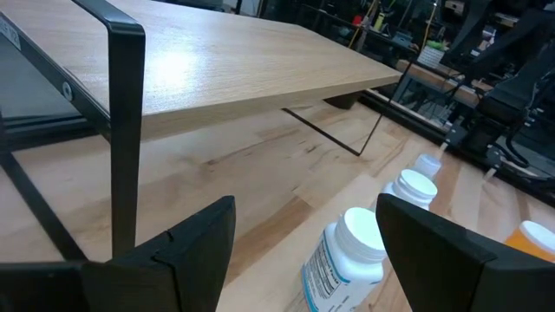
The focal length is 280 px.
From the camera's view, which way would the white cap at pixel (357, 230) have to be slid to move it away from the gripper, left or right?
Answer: Right
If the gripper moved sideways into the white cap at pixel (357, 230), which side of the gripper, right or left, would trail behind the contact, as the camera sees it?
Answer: Left
